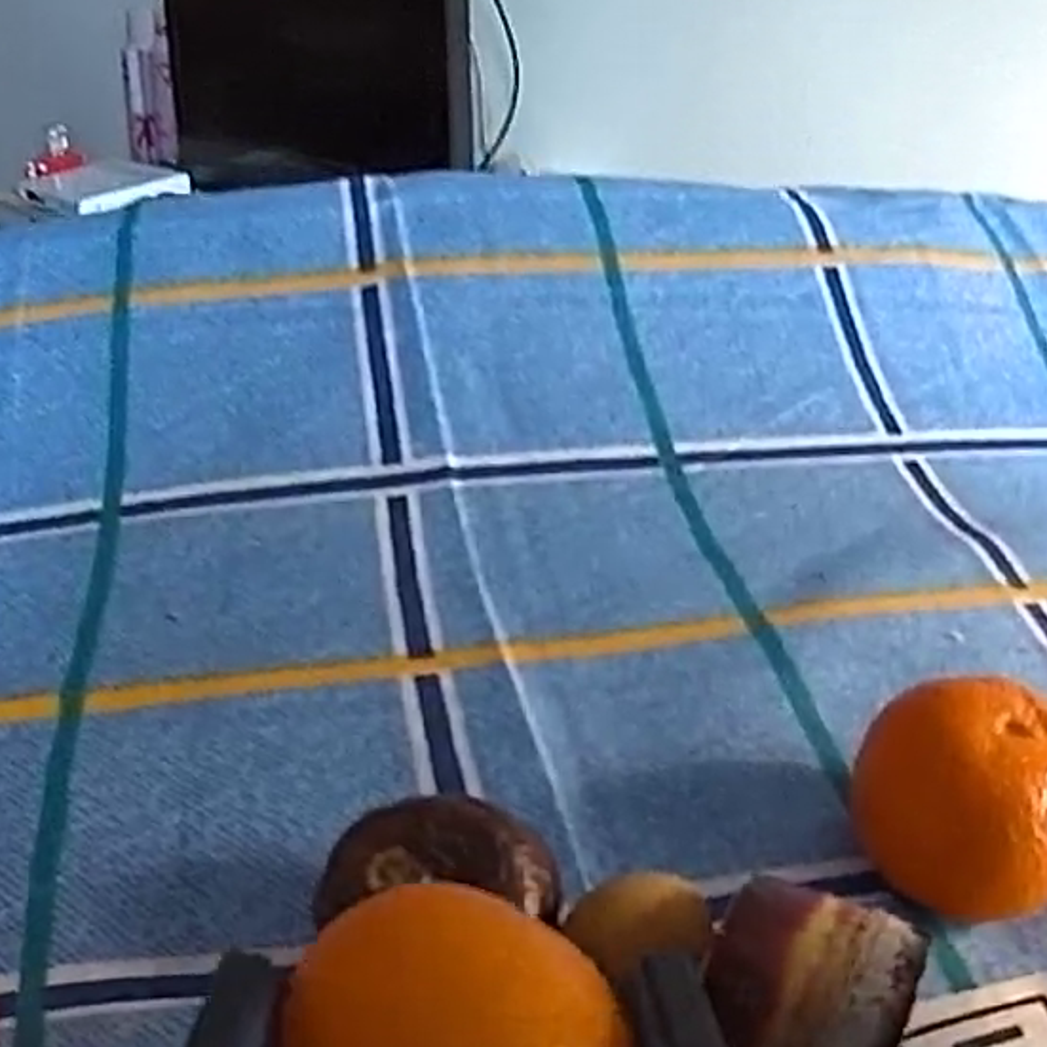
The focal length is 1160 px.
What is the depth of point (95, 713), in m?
0.241
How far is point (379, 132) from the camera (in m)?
1.572
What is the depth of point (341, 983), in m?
0.109
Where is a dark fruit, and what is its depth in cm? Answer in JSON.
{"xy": [447, 838], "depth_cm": 17.9}
